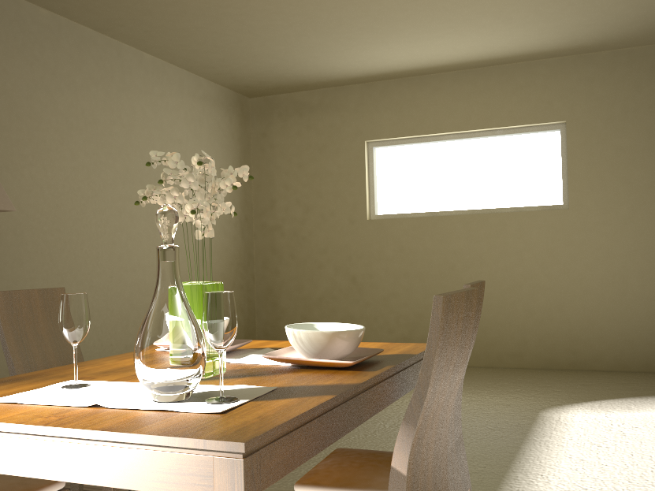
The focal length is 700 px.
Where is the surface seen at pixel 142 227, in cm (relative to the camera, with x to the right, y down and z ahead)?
(-161, -16, 605)

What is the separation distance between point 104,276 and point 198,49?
215 cm

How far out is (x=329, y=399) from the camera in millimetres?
1501

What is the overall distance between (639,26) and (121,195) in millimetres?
4564

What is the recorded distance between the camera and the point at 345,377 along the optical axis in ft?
5.82

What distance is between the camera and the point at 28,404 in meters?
1.52

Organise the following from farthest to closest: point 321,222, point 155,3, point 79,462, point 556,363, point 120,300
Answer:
point 321,222, point 556,363, point 120,300, point 155,3, point 79,462

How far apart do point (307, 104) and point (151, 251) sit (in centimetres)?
261

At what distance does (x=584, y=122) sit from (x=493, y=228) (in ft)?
4.29

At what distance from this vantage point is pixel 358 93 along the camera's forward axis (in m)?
7.51

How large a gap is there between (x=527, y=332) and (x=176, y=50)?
4211mm

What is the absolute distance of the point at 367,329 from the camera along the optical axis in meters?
7.43

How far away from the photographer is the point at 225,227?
24.2ft

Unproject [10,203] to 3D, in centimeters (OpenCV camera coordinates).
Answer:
(-184, -24, 403)

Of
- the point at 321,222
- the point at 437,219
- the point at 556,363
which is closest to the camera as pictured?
the point at 556,363

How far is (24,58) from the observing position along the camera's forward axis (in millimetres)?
4883

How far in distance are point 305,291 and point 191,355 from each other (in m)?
6.24

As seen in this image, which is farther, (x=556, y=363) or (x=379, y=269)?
(x=379, y=269)

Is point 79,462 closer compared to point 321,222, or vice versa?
point 79,462

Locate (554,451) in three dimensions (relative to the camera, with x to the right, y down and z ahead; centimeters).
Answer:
(126, 115, 389)

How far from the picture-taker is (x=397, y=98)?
289 inches

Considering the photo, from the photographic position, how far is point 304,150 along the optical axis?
7735mm

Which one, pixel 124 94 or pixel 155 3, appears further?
pixel 124 94
